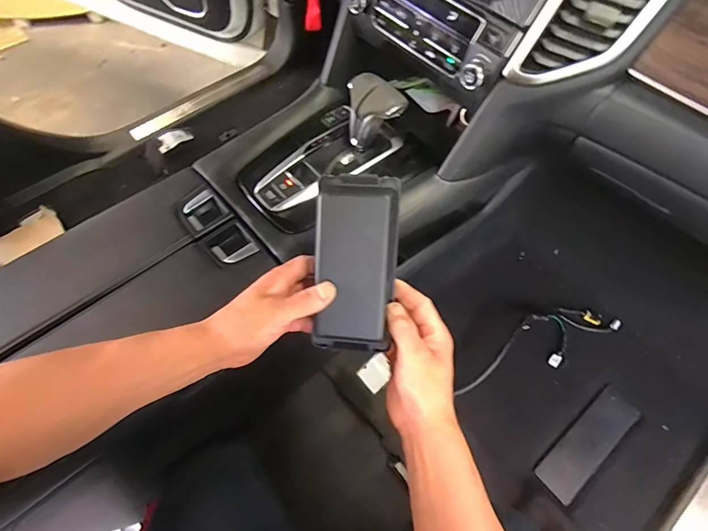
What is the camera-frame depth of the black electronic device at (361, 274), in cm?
40.1
